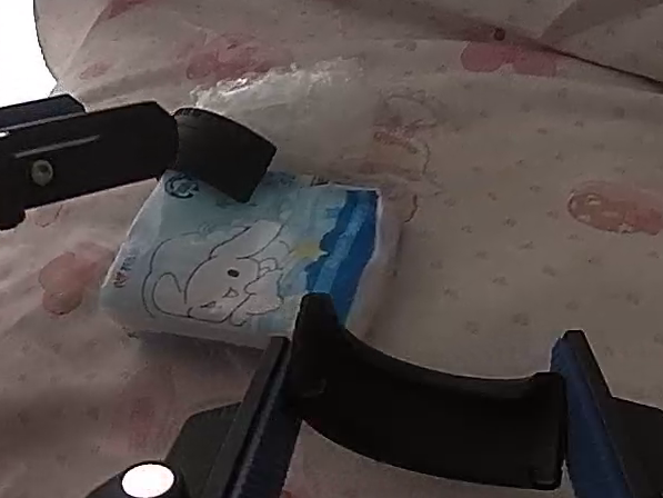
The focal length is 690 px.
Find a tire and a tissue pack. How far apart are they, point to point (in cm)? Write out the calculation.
Tire: pixel (229, 151), depth ≈ 19.4 cm
Tissue pack: pixel (250, 257), depth ≈ 17.1 cm
Difference across the image ≈ 3.0 cm
Depth difference = 19.4 - 17.1 = 2.3 cm
Total distance = sqrt(difference across the image^2 + depth difference^2) = sqrt(3.0^2 + 2.3^2) = 3.8 cm
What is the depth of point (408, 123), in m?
0.230
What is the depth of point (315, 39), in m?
0.292
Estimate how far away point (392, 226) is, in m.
0.185
